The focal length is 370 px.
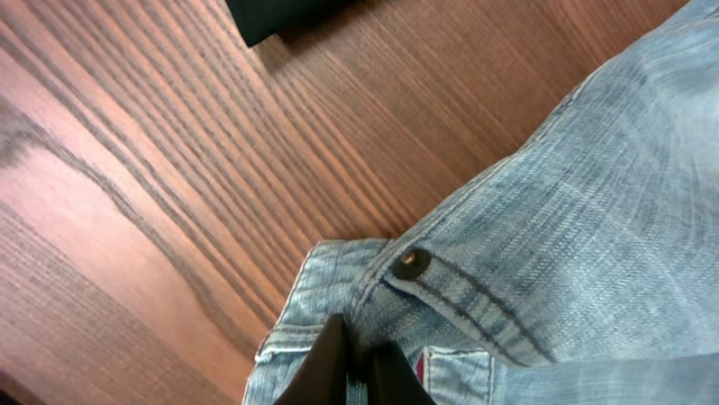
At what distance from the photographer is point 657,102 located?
0.622ft

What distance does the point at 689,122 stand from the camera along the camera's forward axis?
19.2cm

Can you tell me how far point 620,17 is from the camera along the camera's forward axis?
185 mm

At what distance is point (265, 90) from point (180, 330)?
0.454 ft

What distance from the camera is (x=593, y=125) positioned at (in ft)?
0.601

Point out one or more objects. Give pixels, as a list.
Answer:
- metal rivet (409, 262)
- waistband (337, 304)

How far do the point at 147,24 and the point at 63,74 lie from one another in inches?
1.92

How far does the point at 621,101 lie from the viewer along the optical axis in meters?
0.186

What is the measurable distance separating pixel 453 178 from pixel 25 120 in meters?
0.218

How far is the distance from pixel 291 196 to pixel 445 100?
0.307 ft

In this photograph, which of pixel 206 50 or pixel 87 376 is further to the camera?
pixel 87 376

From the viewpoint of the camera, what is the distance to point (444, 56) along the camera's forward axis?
184mm

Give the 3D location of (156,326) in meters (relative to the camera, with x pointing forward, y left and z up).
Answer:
(0.200, 0.113, -0.068)

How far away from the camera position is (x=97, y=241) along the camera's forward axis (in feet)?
0.626

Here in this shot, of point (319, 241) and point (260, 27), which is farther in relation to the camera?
point (319, 241)

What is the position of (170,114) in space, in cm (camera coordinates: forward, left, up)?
(18.2, 9.5, 4.5)

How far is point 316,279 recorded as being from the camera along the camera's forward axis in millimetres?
191
